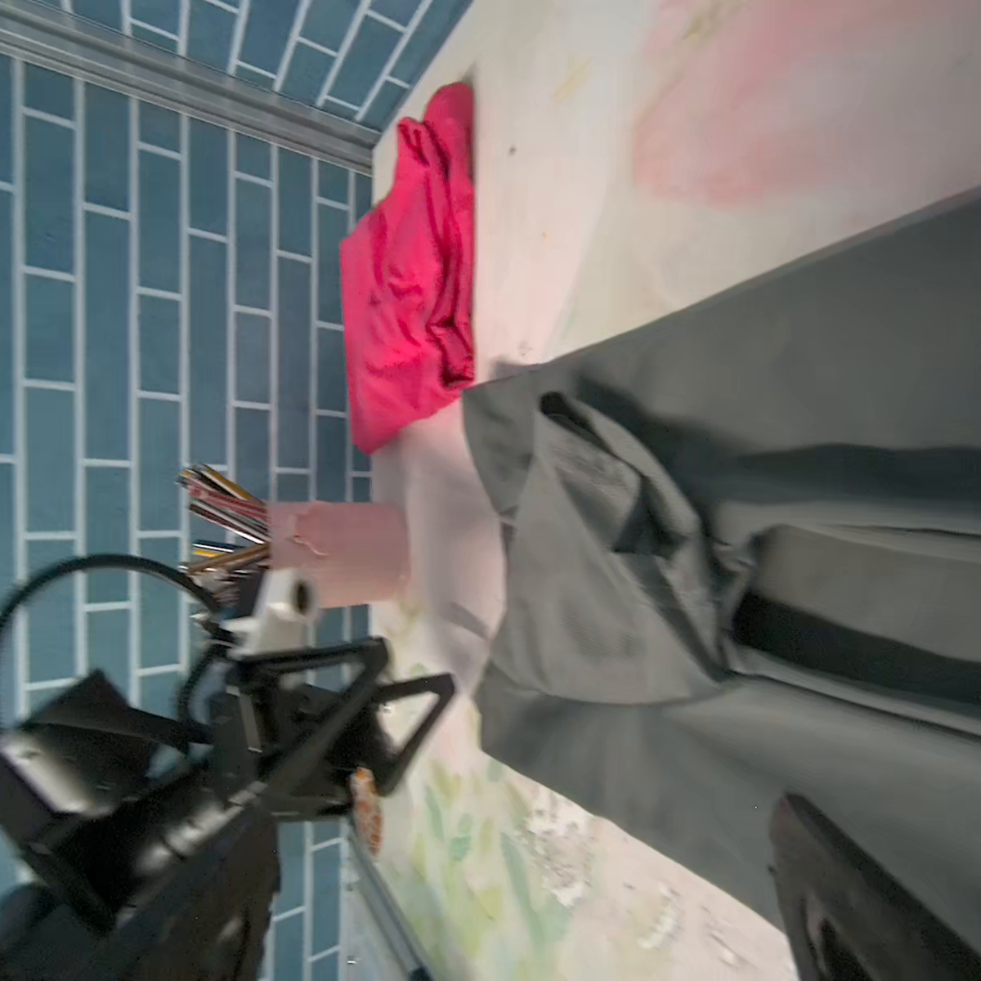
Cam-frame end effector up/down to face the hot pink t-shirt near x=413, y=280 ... up
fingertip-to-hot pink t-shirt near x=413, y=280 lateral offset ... left 7.3cm
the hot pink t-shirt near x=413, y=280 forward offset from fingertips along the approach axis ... 39.1cm
